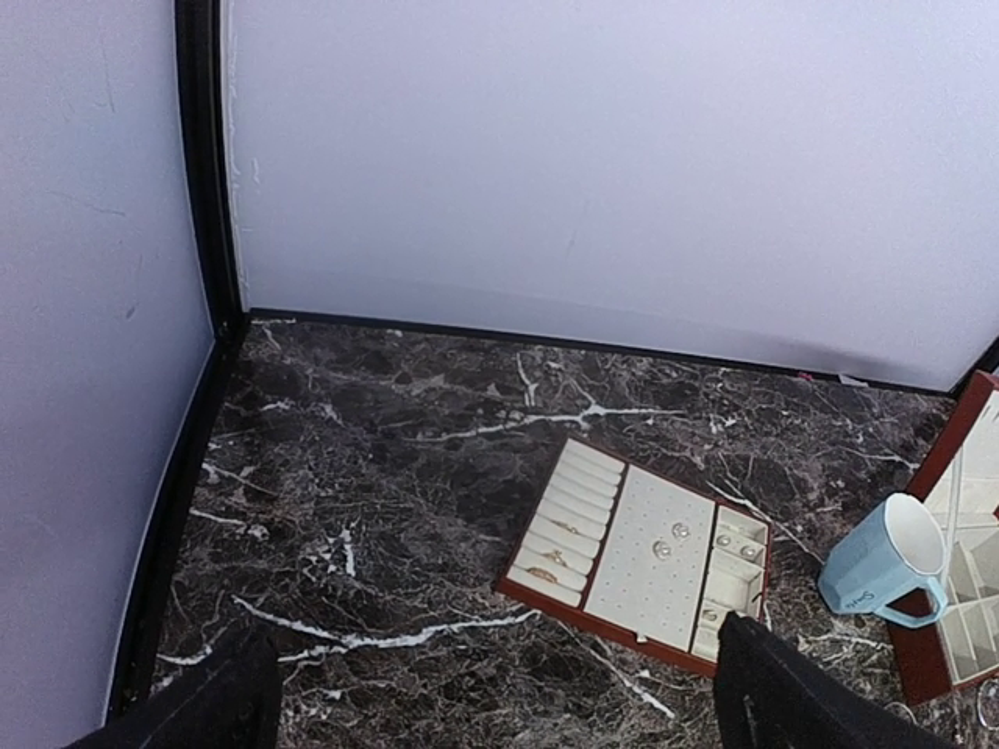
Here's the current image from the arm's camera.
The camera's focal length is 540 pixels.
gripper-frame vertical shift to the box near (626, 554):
Down: 19.6 cm.
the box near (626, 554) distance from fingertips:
32.6 cm.
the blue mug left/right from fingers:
Right: 31.7 cm.
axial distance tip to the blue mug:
17.8 cm.
